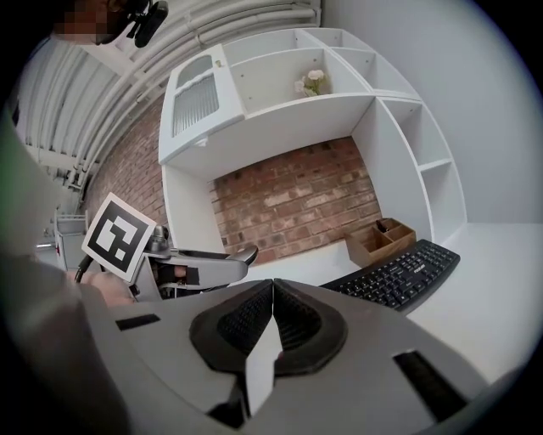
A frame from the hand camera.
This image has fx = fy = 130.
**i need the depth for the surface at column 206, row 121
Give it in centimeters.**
27.9

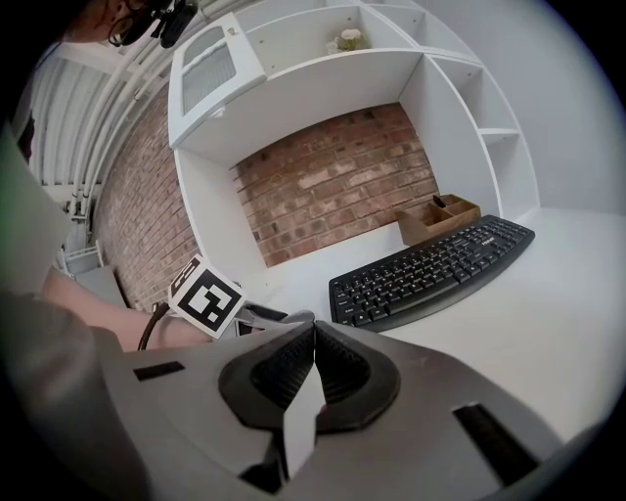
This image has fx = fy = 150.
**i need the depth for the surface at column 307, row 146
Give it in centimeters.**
50.8

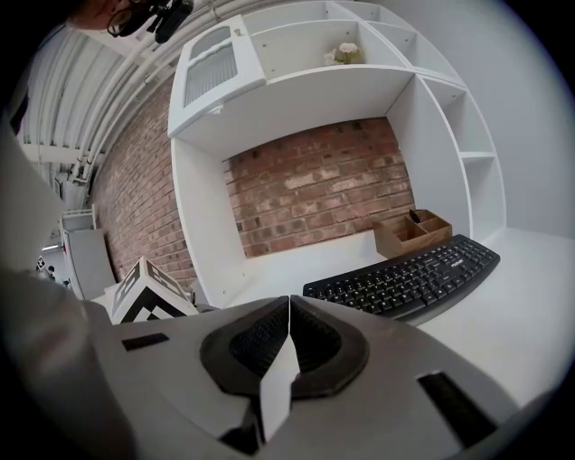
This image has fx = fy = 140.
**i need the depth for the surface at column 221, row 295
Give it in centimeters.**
35.2

